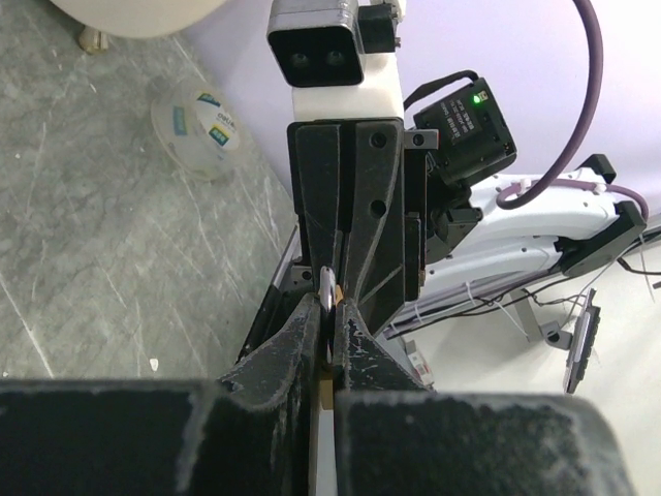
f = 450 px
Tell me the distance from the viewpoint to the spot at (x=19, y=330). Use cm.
28.1
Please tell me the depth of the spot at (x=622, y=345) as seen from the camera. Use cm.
109.1
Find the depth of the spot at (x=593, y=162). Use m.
0.453
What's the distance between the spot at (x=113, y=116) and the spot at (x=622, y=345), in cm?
121.4
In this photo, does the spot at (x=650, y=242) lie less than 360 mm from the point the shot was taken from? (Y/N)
N
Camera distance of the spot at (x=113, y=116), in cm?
43.6
